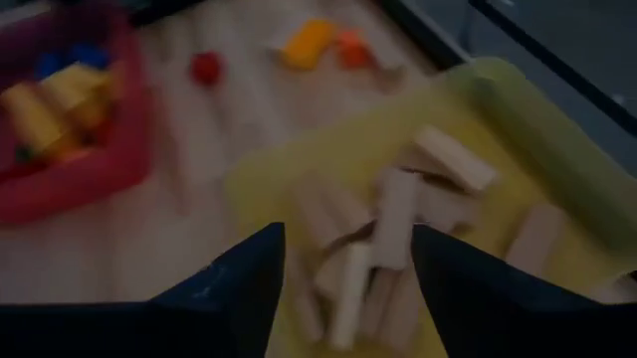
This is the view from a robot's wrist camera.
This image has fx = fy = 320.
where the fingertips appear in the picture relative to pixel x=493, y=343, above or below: above
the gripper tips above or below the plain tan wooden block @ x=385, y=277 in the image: above
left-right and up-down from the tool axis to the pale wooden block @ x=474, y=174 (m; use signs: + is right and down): +0.115, +0.033
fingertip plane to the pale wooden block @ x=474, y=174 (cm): 15.4
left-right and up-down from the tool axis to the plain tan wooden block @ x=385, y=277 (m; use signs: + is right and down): +0.036, +0.094
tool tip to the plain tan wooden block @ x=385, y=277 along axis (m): 0.101
